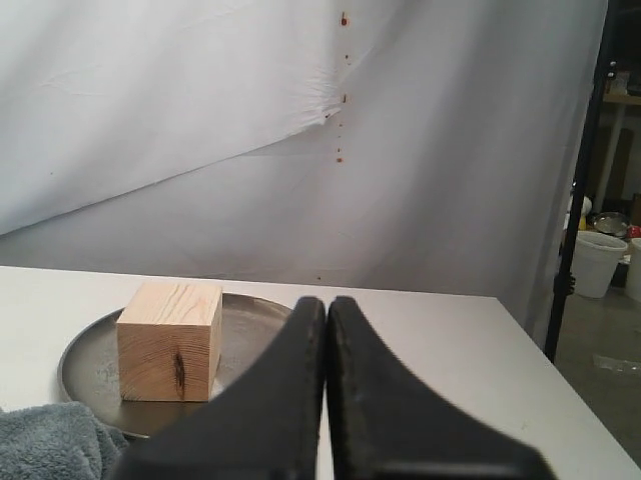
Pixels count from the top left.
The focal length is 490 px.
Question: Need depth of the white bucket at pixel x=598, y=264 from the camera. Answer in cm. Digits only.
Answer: 284.0

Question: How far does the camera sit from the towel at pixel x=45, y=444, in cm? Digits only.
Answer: 30.1

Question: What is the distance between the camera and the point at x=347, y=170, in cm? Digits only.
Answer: 99.1

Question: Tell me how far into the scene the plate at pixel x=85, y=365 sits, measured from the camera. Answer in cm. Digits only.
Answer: 49.2

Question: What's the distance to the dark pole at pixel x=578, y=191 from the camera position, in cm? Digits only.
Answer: 96.9

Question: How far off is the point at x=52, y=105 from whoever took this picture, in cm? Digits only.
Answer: 91.8

